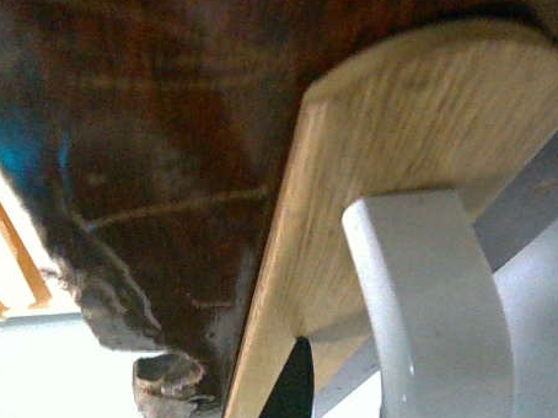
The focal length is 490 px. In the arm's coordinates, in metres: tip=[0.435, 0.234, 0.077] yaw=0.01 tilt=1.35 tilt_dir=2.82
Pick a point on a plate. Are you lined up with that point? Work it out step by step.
Plate: pixel (412, 127)
Spot straight below the gripper: (327, 352)
Gap right in the picture ≈ 0.042 m
Gap up in the picture ≈ 0.045 m
Picture right, in the arm's axes = (cos(yaw), sin(yaw)) = (cos(0.01), sin(0.01)) = (1.000, 0.010)
Picture up, in the arm's axes = (-sin(yaw), cos(yaw)) = (-0.010, 1.000)
Move = gap right · picture right + gap up · picture up = 0.042 · (1.000, 0.010) + 0.045 · (-0.010, 1.000) = (0.042, 0.045) m
New position = tip + move = (0.435, 0.234) + (0.042, 0.045) = (0.477, 0.279) m
Length of the move = √(0.042² + 0.045²) = 0.062 m
Lined up (within 0.02 m)? 0.062 ≥ 0.02, so no
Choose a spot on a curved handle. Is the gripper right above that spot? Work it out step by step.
Curved handle: pixel (436, 335)
Spot straight below the gripper: (327, 352)
Gap right in the picture ≈ 0.043 m
Gap up in the picture ≈ 0.023 m
Picture right, in the arm's axes = (cos(yaw), sin(yaw)) = (cos(0.01), sin(0.01)) = (1.000, 0.010)
Picture up, in the arm's axes = (-sin(yaw), cos(yaw)) = (-0.010, 1.000)
Move = gap right · picture right + gap up · picture up = 0.043 · (1.000, 0.010) + 0.023 · (-0.010, 1.000) = (0.043, 0.023) m
New position = tip + move = (0.435, 0.234) + (0.043, 0.023) = (0.478, 0.257) m
Length of the move = √(0.043² + 0.023²) = 0.049 m
Lined up (within 0.02 m)? 0.049 ≥ 0.02, so no
